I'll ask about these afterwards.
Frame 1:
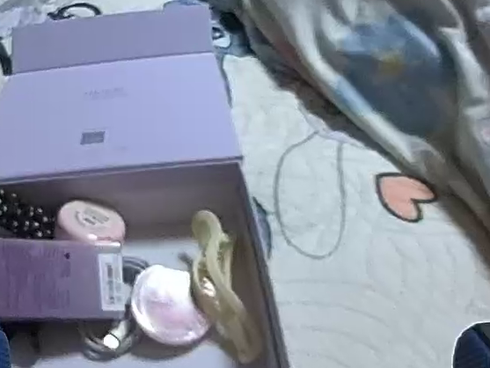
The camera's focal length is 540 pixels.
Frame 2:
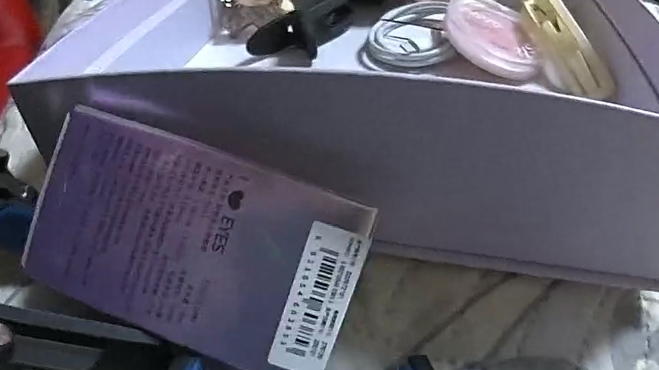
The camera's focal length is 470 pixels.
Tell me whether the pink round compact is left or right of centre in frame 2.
right
